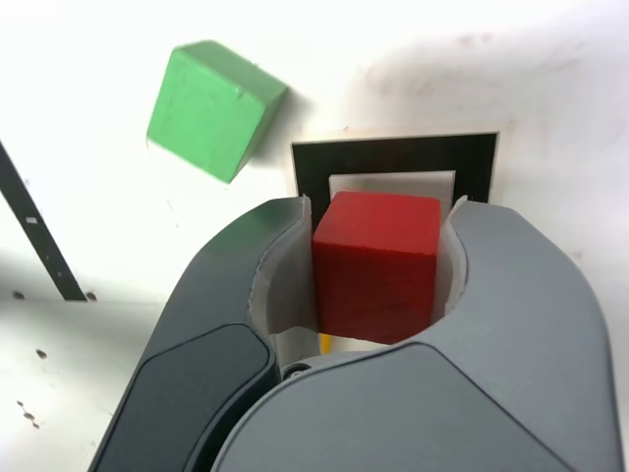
Q1. What distance is the point at x=37, y=383 from the camera at (millimeters)? Answer in JSON.
A1. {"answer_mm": 352}

Q2. How far into the scene is the point at x=61, y=63, counting from the camera (millimeters)? Answer in JSON.
A2. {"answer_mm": 190}

Q3. Along the viewing direction, how far away is the point at x=600, y=130 (millimeters)? Answer in JSON.
A3. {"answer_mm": 167}

